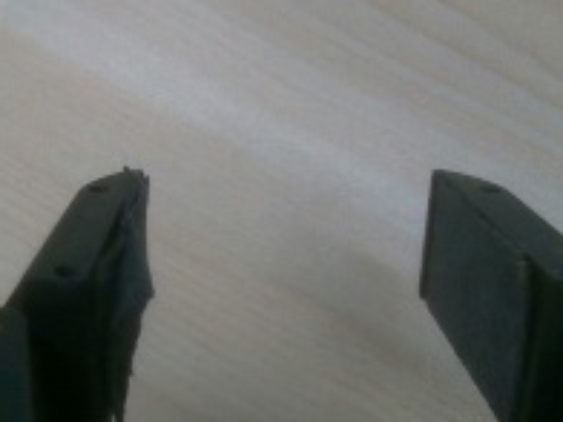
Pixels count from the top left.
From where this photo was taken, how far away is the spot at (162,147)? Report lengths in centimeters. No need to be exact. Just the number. 15
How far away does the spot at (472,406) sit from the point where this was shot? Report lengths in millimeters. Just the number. 138
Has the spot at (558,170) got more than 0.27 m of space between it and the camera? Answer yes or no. No.
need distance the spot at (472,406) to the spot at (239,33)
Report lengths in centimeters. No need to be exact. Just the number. 10
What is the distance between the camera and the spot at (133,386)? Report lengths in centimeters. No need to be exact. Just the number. 14
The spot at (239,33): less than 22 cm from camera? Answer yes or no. Yes.
